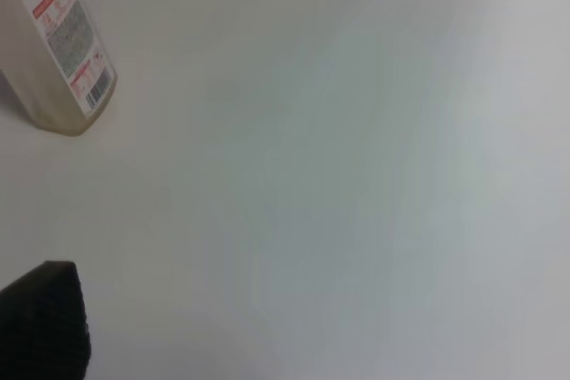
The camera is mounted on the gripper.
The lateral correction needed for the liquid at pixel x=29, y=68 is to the left.
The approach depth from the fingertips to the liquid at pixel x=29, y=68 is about 27.3 centimetres.
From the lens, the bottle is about 38.3 centimetres away.
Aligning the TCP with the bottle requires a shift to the left.
